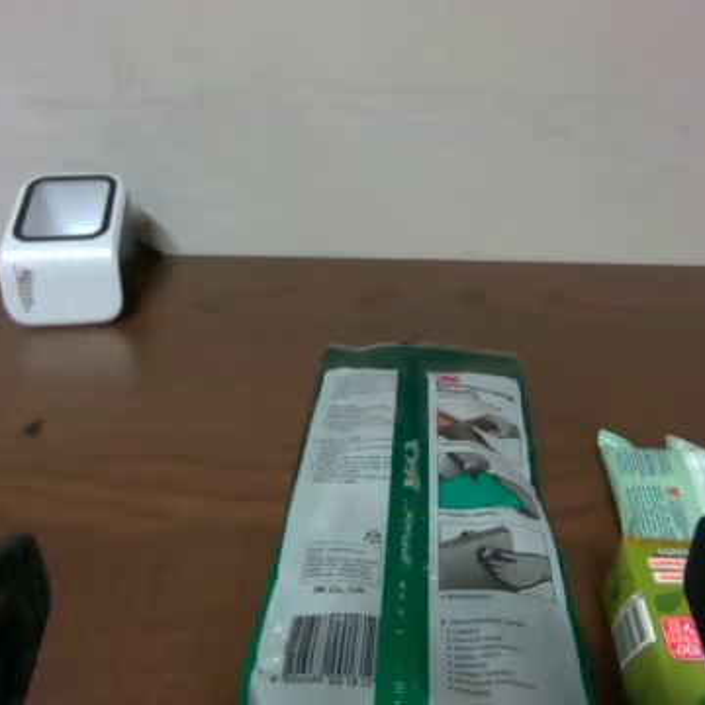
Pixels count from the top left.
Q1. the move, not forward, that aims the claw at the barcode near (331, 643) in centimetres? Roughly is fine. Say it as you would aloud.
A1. one centimetre to the left and fourteen centimetres down

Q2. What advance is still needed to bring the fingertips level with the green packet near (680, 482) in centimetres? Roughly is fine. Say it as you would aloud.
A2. nineteen centimetres

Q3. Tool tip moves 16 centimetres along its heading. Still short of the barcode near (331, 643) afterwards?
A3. no

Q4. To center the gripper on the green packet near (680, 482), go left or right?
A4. right

